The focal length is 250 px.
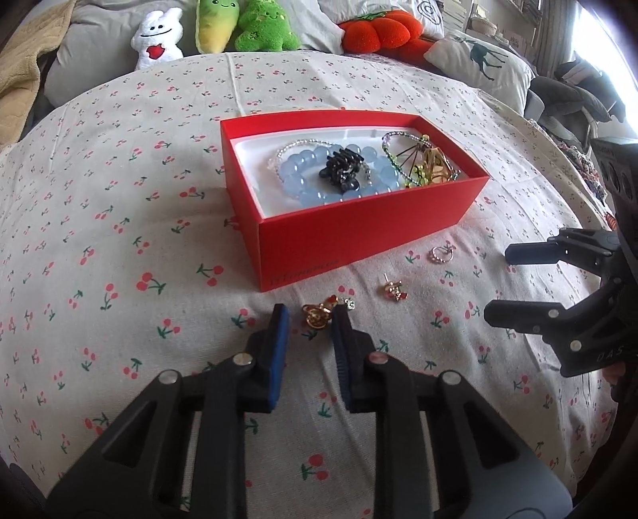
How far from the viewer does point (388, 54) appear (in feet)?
2.012

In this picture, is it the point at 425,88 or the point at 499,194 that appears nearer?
the point at 499,194

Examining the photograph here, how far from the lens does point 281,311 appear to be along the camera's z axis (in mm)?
110

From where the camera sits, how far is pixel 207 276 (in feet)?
0.411

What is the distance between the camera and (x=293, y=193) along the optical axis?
11.9 cm

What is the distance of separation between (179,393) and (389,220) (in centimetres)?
12.2

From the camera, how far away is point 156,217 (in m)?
0.142

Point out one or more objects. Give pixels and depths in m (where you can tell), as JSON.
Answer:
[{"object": "blue bead bracelet", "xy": [319, 175]}, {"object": "gold earring", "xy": [316, 315], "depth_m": 0.124}]

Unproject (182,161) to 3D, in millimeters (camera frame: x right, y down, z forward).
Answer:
(-107, -77, 179)

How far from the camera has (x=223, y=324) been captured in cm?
11.2

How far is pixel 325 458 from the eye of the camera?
81 millimetres

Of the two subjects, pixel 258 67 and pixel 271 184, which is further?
pixel 258 67

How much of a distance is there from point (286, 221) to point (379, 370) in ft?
0.205

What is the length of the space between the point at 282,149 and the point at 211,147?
0.283ft

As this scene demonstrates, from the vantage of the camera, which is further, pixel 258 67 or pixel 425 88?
pixel 425 88

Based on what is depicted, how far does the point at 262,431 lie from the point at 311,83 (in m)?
0.381

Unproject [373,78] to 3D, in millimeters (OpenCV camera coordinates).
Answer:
(117, -308, 346)

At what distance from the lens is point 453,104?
1.247 ft
